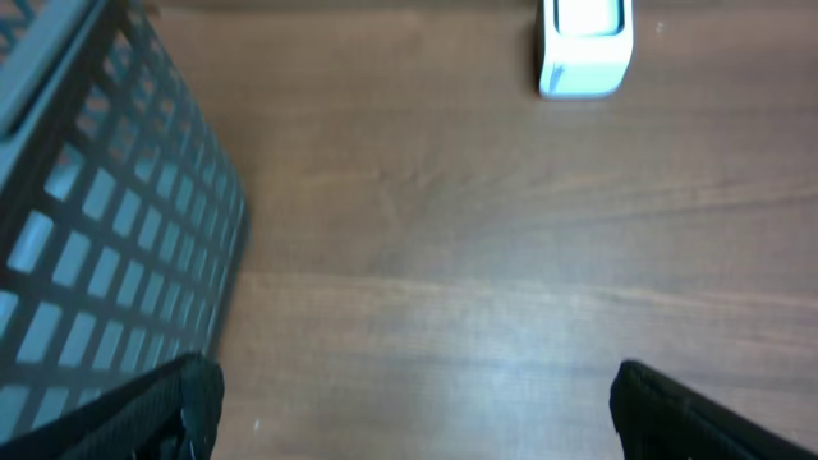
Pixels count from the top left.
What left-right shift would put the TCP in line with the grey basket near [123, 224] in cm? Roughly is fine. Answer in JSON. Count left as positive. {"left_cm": 16}
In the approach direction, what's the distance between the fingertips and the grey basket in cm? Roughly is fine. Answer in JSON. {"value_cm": 14}
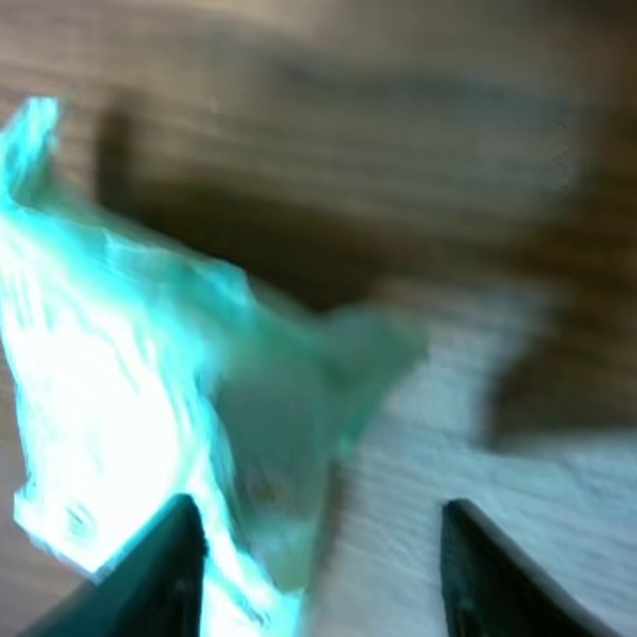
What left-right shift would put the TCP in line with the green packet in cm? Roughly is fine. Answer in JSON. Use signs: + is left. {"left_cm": 2}
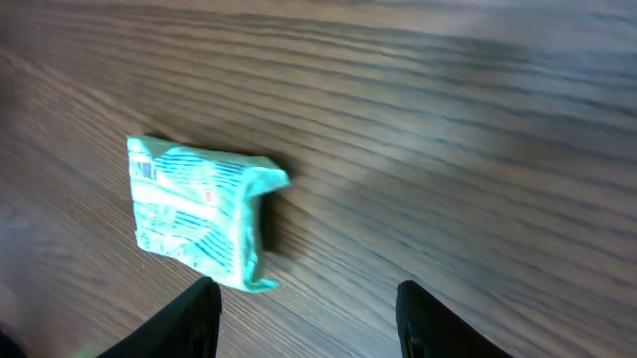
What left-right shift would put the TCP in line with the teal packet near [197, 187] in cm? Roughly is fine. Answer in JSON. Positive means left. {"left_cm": 6}
